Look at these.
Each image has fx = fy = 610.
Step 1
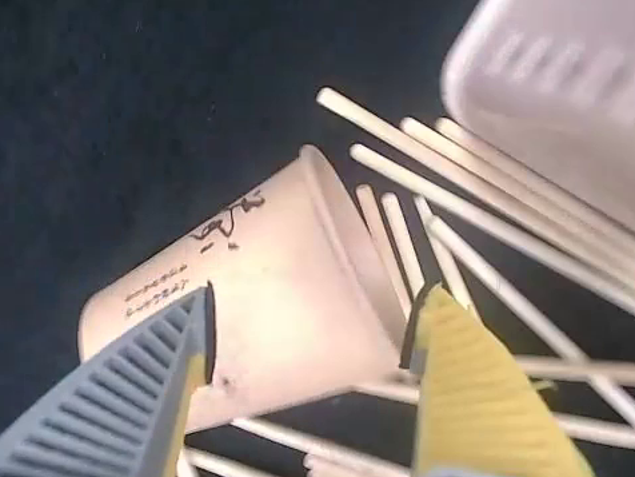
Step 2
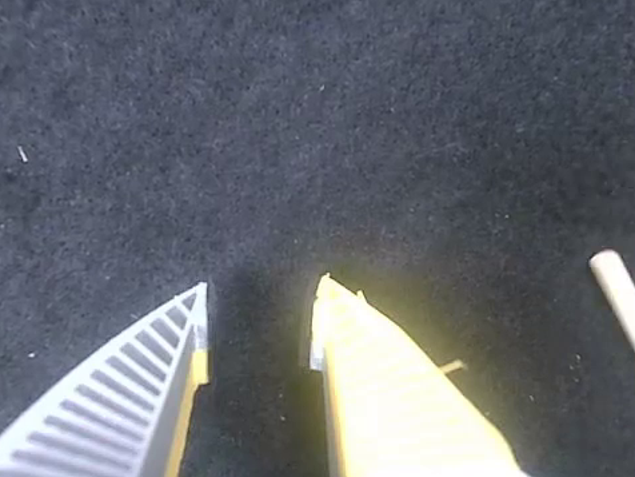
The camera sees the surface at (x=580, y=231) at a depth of 5.8 inches.
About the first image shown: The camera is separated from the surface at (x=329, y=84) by 7.7 inches.
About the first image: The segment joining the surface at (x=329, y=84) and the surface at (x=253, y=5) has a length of 1.4 inches.
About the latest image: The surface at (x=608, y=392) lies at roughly 5.9 inches from the camera.
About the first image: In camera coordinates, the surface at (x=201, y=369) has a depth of 4.6 inches.
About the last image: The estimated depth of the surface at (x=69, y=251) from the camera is 5.0 inches.
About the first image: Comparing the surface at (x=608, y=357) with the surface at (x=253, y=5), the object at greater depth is the surface at (x=608, y=357).
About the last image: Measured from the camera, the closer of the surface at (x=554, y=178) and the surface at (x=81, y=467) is the surface at (x=81, y=467).
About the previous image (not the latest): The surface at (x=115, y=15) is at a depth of 7.1 inches.
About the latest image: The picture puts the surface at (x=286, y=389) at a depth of 5.4 inches.
